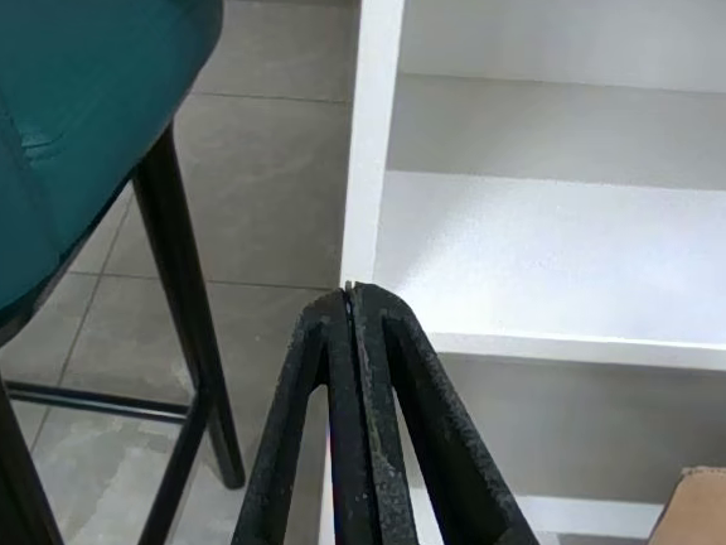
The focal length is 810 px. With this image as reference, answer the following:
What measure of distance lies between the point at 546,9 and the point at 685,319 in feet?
1.048

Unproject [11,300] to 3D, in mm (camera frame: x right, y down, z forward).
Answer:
(-153, 12, 343)

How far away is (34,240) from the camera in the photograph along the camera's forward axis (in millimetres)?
340

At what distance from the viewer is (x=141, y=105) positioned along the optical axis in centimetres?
42.3

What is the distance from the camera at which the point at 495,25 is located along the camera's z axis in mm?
703

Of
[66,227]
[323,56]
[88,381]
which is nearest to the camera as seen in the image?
[66,227]

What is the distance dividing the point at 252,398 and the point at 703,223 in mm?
610

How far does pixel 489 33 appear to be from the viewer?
0.707 meters

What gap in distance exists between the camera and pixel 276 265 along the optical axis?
1235mm

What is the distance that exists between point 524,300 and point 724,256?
0.145m

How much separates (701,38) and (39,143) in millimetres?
572

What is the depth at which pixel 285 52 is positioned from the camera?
70.62 inches

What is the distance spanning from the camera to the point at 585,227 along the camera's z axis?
55.6 centimetres

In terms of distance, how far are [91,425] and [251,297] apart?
0.311m

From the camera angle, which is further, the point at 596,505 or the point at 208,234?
the point at 208,234

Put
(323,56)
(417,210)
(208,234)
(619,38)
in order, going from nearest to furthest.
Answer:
(417,210)
(619,38)
(208,234)
(323,56)

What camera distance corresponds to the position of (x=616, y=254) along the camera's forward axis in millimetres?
535

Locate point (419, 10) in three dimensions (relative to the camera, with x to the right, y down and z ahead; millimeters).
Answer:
(43, -212, 696)

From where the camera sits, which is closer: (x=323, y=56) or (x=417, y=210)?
(x=417, y=210)

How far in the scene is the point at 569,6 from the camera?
2.280ft

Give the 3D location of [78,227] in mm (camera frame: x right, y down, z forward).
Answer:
(-134, -21, 376)

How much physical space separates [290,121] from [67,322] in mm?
649

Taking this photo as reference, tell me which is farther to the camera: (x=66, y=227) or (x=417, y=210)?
(x=417, y=210)
